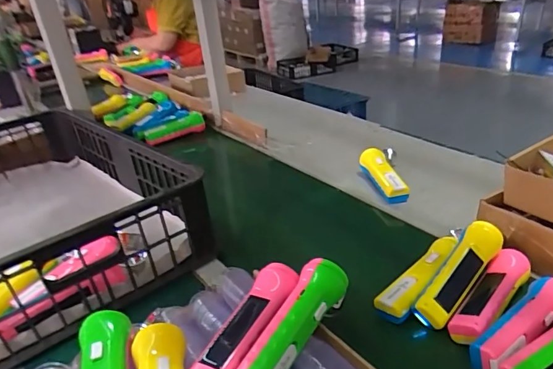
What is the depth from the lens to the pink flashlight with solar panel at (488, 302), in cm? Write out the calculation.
Opposite edges: (522, 253), (454, 342)
True size across the line of sight ≈ 13.9 cm
Size in pixels = √((522 - 454)² + (342 - 253)²) = 112 px
Focal length ≈ 440 px
Distance from the camera = focal length × true size / size in pixels = 440 × 13.9 / 112 = 54.6 cm
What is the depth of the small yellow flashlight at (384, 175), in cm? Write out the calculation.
Opposite edges: (364, 150), (401, 203)
True size across the line of sight ≈ 12.5 cm
Size in pixels = √((401 - 364)² + (203 - 150)²) = 65 px
Distance from the camera = focal length × true size / size in pixels = 440 × 12.5 / 65 = 84.6 cm
